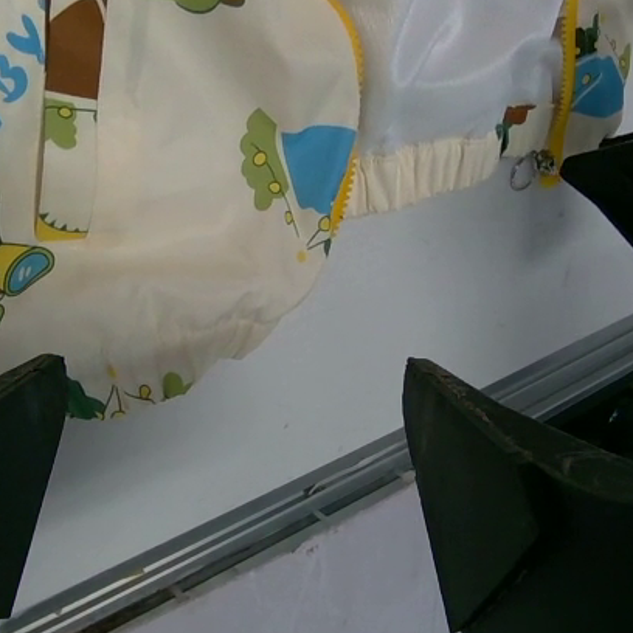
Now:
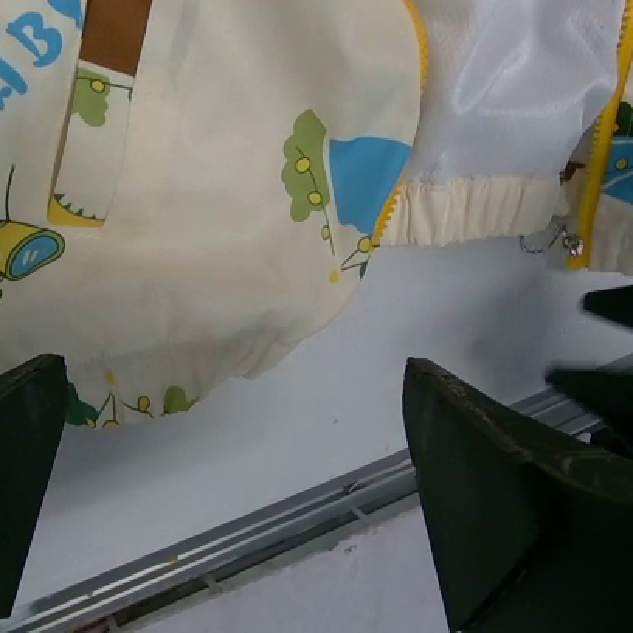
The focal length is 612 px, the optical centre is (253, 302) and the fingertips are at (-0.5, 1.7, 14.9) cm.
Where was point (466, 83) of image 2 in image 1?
[401, 60]
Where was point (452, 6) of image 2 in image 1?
out of view
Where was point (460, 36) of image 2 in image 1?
[386, 21]
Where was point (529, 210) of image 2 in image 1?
[470, 166]
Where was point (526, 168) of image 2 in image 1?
[465, 129]
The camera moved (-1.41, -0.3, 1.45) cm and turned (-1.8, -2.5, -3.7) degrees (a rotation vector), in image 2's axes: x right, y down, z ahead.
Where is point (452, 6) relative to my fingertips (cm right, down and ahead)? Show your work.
Match in image 1: out of view, so can't triangulate
Depth by eye ~ 21.6 cm
Right of the camera ~ 7.1 cm
Down from the camera ~ -10.6 cm
From the fingertips = (right, down, depth) - fingertips = (7.1, -10.6, 21.6) - (-0.5, 1.7, 14.9) = (7.6, -12.3, 6.7) cm
Between the fingers? no
